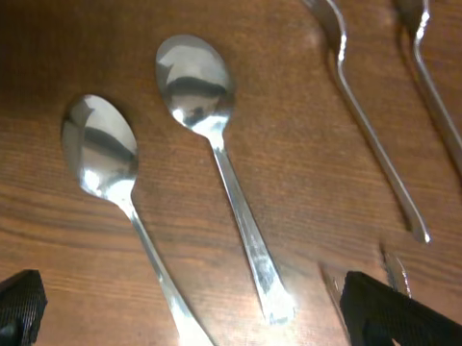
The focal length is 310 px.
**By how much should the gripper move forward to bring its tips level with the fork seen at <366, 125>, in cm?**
Still 12.0 cm.

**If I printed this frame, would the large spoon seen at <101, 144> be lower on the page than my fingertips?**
No.

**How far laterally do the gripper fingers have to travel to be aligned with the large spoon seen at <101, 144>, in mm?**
53 mm to the left to line up with the large spoon seen at <101, 144>.

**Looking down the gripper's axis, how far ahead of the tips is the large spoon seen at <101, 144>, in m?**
I'd say 0.104 m.

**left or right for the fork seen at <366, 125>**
That's right.

